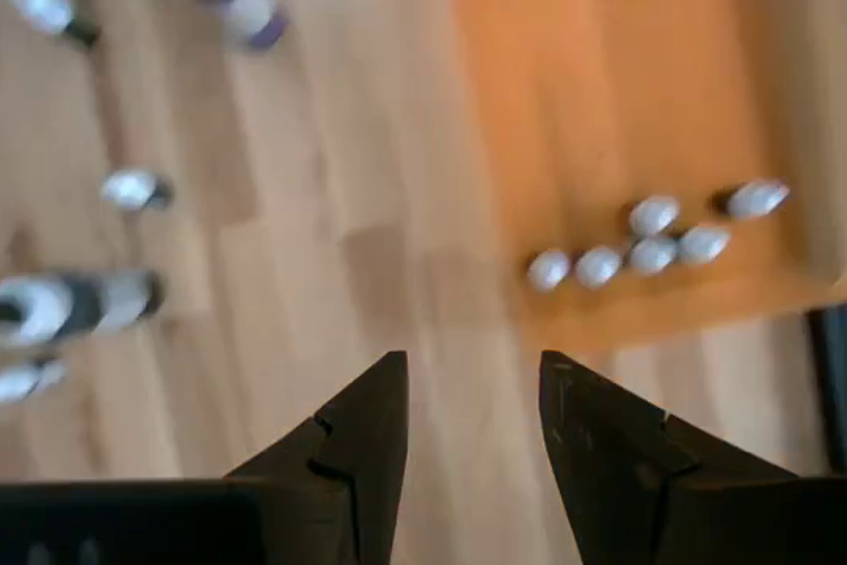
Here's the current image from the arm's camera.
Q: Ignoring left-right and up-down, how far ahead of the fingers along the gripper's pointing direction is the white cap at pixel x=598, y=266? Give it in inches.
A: Approx. 7 in.
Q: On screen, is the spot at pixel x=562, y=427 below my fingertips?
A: Yes.
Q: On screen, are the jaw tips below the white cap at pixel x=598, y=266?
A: Yes.
